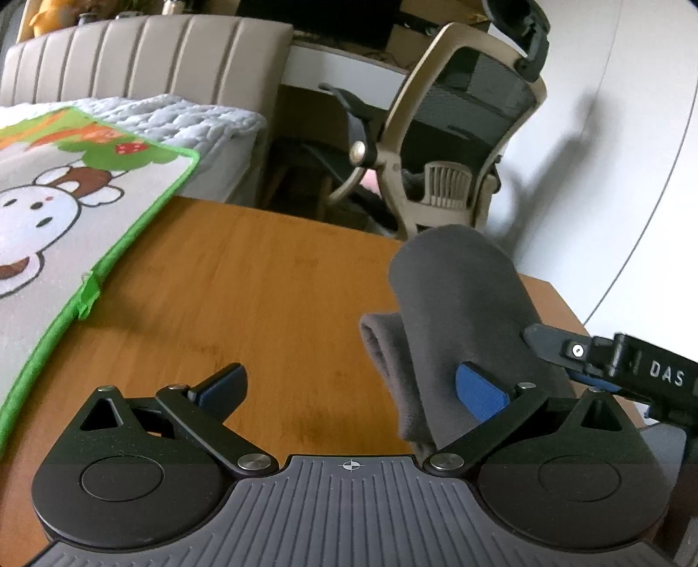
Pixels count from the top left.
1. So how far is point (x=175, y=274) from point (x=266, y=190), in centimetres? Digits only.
133.0
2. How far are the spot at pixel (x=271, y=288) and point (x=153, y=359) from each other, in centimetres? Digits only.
10.8
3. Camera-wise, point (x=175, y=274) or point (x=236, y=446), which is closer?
point (x=236, y=446)
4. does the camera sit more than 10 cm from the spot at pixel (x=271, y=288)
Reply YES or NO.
YES.
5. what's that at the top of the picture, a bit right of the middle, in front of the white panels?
a mesh-backed office chair
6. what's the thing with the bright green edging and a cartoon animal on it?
it looks like a padded play mat with a cartoon cow-like animal printed on it.
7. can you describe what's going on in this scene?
it's a bedroom seen from a gripper, with a folded dark grey cloth standing on a brown wooden surface and another robot arm marked 'das' reaching in from the right, its tip against the cloth. a cartoon mat lies on the left. behind are a bed with a padded headboard, a mesh office chair and a desk.
